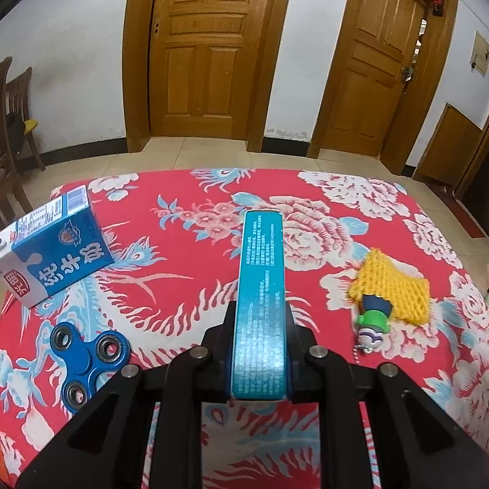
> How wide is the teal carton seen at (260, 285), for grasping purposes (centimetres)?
1.9 cm
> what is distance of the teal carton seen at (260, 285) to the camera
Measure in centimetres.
9.2 cm
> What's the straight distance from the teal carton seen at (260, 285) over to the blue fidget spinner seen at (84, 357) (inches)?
5.2 in
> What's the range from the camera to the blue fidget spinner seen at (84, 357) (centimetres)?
10.7 cm
